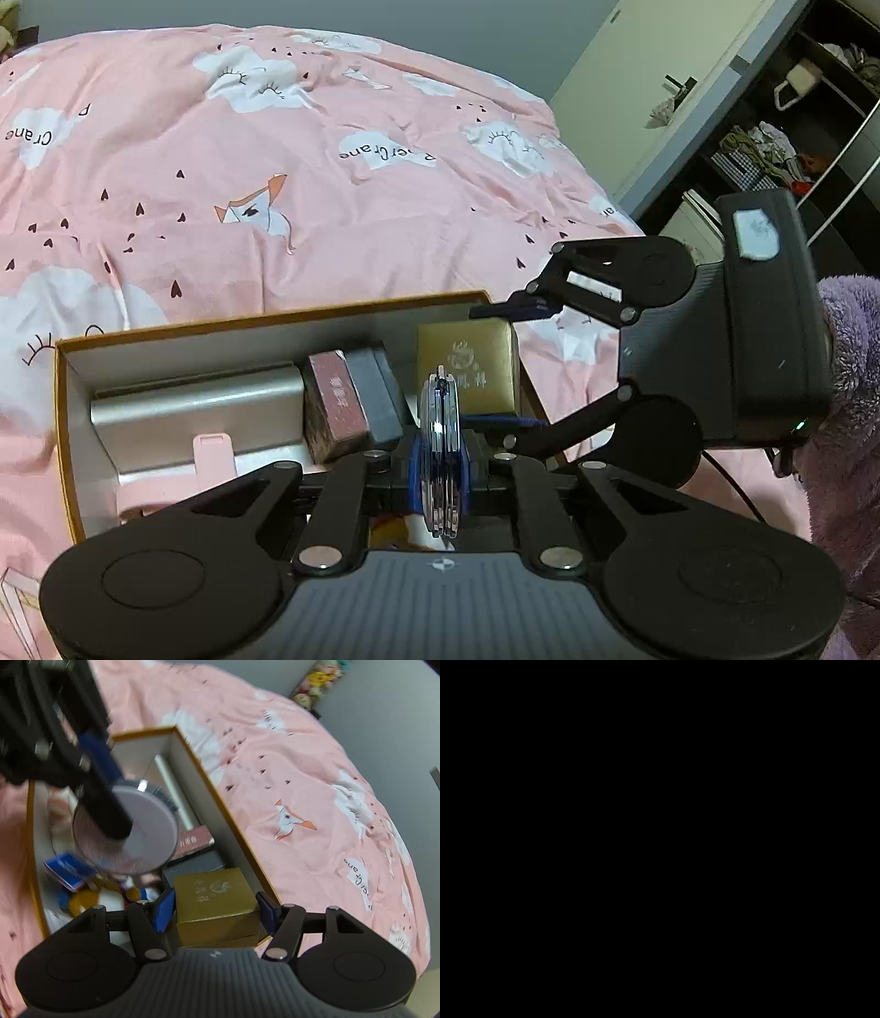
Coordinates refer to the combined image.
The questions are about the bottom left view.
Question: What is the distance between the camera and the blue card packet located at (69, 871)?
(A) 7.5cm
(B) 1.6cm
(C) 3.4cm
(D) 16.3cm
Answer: (D) 16.3cm

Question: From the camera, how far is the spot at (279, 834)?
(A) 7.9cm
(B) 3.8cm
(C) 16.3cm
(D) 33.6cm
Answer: (D) 33.6cm

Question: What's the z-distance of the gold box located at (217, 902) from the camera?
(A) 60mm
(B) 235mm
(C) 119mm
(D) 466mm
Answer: (C) 119mm

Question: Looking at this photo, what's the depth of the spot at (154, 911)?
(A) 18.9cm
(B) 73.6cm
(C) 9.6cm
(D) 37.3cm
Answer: (C) 9.6cm

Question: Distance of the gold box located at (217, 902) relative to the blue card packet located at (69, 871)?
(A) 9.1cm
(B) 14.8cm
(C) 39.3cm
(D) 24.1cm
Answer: (B) 14.8cm

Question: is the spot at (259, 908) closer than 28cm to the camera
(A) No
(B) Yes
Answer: (B) Yes

